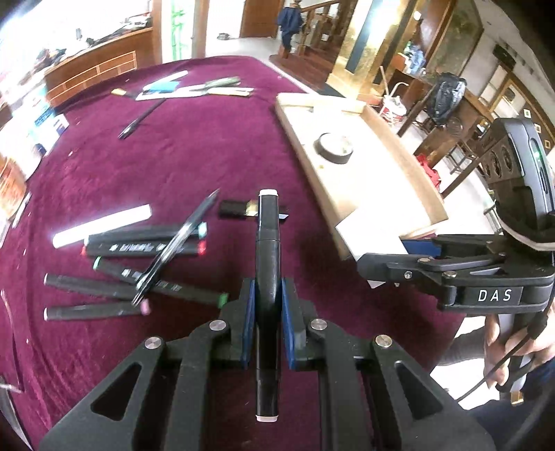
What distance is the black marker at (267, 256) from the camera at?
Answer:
Maybe 12.0 cm.
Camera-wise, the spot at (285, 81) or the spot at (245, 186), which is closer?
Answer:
I'd say the spot at (245, 186).
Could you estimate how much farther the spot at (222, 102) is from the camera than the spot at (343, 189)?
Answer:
7.8 cm, approximately.
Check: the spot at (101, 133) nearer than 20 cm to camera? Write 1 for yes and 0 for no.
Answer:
0
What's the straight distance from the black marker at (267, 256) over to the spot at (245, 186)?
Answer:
15.9 cm or so.
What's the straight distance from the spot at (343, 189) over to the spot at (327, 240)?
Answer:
Roughly 8.4 cm.
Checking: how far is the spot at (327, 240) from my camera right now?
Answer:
It's 24.2 cm away.
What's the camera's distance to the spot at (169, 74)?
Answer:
Looks like 40.7 cm.
